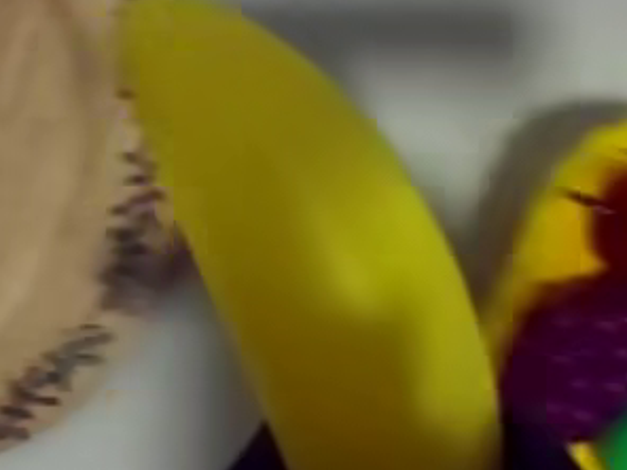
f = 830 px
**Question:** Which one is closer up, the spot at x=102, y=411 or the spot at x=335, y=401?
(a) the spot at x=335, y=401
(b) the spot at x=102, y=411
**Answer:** a

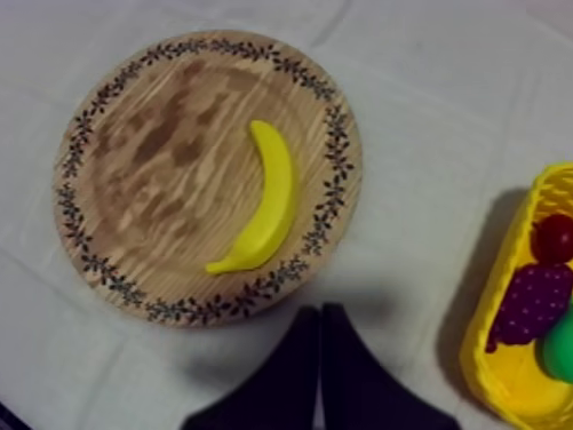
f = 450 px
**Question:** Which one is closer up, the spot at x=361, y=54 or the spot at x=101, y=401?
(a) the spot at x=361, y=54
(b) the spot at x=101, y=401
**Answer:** b

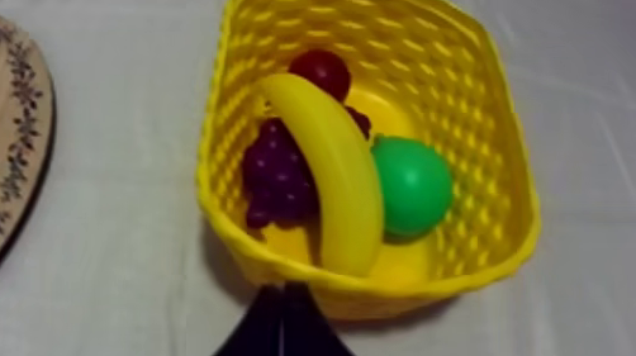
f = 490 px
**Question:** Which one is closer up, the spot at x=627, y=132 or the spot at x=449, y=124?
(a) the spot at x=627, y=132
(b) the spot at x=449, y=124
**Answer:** b

